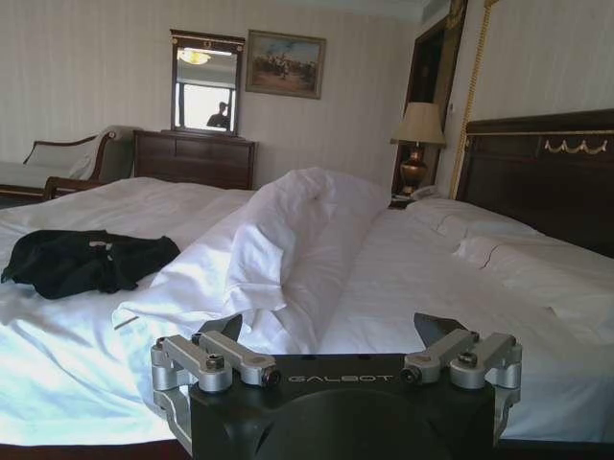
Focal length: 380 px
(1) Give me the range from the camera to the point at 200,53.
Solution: 382 centimetres
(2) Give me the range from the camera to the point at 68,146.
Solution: 388 centimetres
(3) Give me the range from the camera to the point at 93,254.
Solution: 87 centimetres
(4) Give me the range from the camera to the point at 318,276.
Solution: 86 centimetres
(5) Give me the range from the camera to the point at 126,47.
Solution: 380 centimetres
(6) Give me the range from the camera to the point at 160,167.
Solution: 366 centimetres
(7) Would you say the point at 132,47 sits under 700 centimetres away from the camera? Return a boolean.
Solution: true
